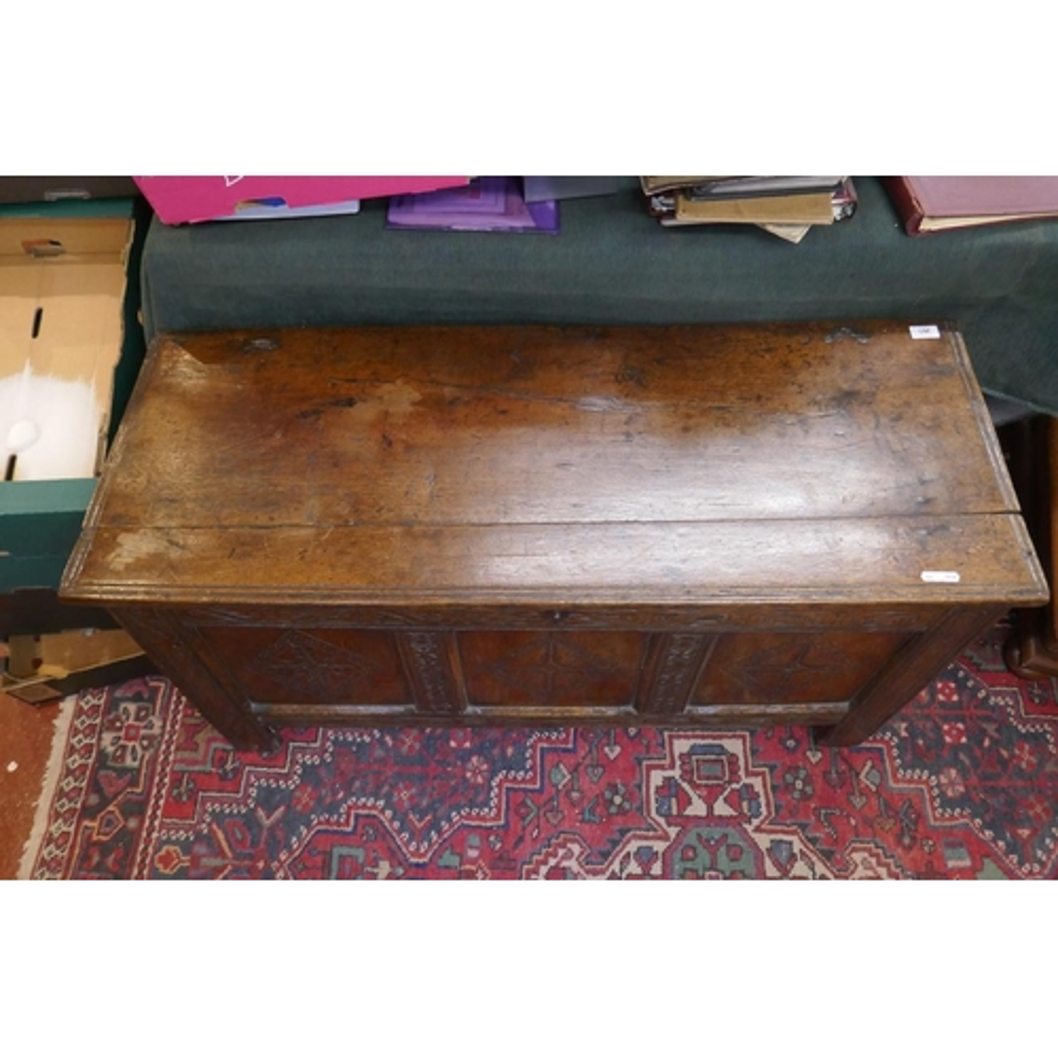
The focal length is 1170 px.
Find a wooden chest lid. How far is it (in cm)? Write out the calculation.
Location: (555, 466)
Edges: (106, 475), (995, 466)
Size in pixels = √((995 − 106)² + (475 − 466)²) = 889 px
Actual size ≈ 120.0 cm
Depth = focal length × actual size / size in pixels = 1170 × 120.0 / 889 = 157.9 cm
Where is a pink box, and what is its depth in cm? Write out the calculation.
Location: (269, 189)
Edges: (147, 197), (468, 180)
Size in pixels = √((468 − 147)² + (197 − 180)²) = 321 px
Actual size ≈ 43.6 cm
Depth = focal length × actual size / size in pixels = 1170 × 43.6 / 321 = 158.9 cm
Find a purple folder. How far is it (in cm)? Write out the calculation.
Location: (475, 208)
Edges: (390, 208), (557, 208)
Size in pixels = 557 − 390 = 167 px
Actual size ≈ 23.4 cm
Depth = focal length × actual size / size in pixels = 1170 × 23.4 / 167 = 163.9 cm
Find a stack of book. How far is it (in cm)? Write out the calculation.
Location: (752, 202)
Edges: (646, 197), (855, 204)
Size in pixels = √((855 − 646)² + (204 − 197)²) = 209 px
Actual size ≈ 28.5 cm
Depth = focal length × actual size / size in pixels = 1170 × 28.5 / 209 = 159.5 cm
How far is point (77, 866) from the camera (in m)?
1.903
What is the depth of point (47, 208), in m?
1.890
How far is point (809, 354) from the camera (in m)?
1.675
